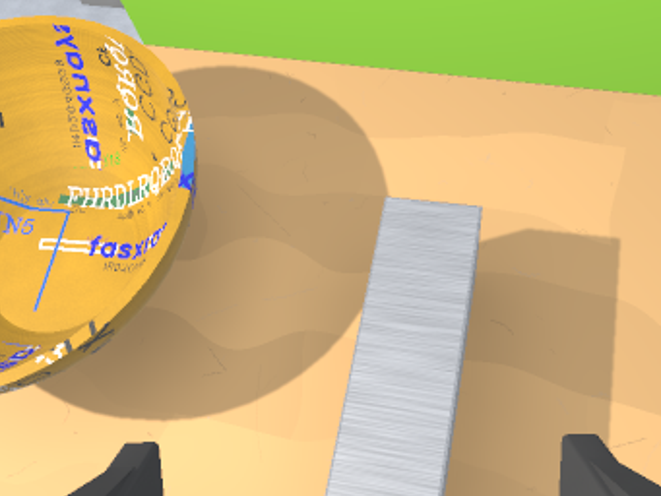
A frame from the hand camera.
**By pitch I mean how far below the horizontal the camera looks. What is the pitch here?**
Approx. 61 deg

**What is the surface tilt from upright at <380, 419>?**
Approx. 90 deg

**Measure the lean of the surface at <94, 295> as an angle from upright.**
Approx. 90 deg

